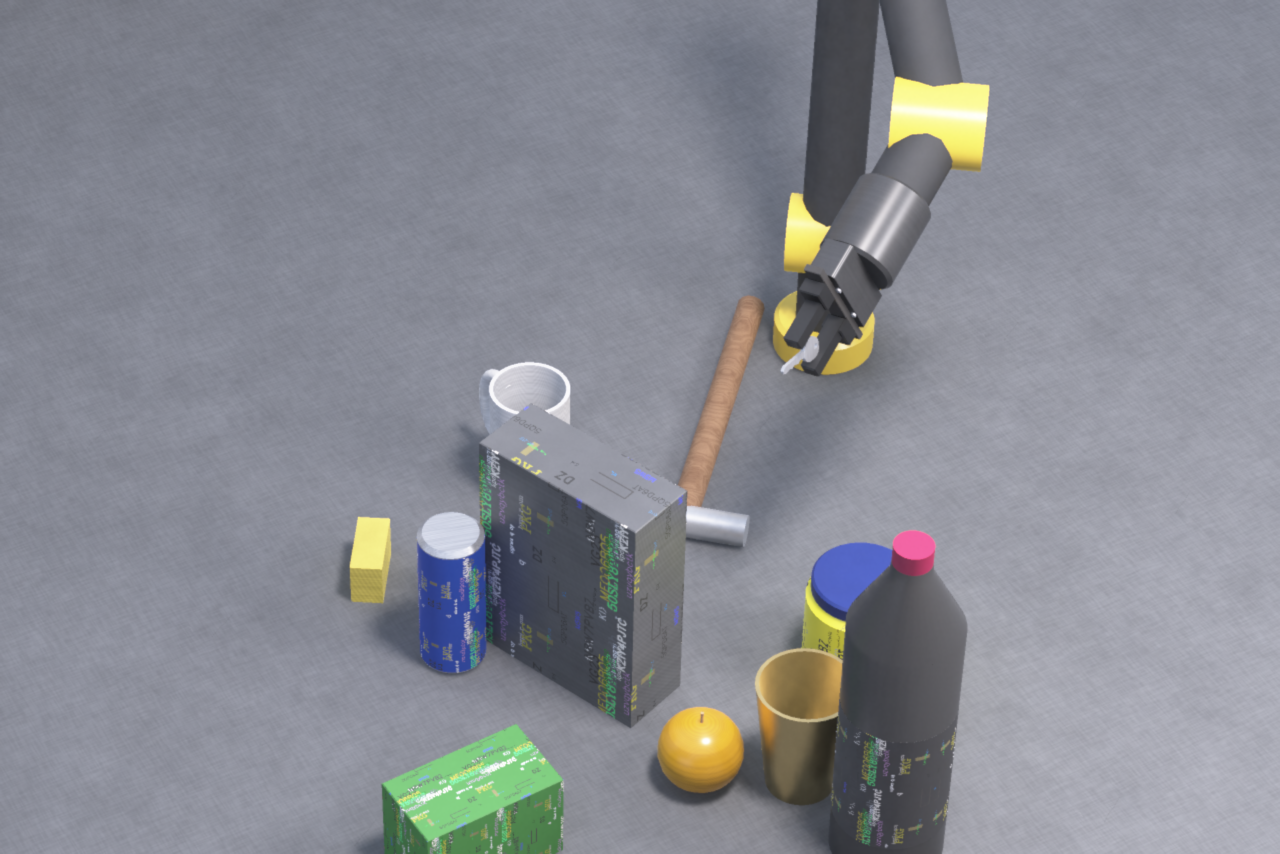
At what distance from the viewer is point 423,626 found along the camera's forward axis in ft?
9.32

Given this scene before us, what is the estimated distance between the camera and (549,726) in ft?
9.26

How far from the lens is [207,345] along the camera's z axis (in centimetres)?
316.2

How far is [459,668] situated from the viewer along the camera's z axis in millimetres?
2856

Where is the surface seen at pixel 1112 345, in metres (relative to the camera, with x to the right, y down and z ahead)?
(0.420, -0.072, 3.186)

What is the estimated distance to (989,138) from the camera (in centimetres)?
341.2

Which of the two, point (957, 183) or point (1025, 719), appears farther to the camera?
point (957, 183)

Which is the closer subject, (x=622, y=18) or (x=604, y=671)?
(x=604, y=671)

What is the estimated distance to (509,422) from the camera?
9.095 ft

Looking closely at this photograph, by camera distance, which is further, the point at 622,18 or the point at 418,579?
the point at 622,18

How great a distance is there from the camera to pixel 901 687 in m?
2.57

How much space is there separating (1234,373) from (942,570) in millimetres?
375

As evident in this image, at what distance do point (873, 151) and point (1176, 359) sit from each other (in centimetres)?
39.2

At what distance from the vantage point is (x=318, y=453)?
10.033ft

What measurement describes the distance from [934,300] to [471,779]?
77.8 centimetres

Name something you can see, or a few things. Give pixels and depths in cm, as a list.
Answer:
- key (805, 354): 272.9 cm
- block (370, 560): 290.5 cm

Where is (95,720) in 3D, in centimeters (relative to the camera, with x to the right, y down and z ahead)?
(-42.8, 23.1, 281.8)

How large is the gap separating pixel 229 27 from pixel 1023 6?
78.9 cm
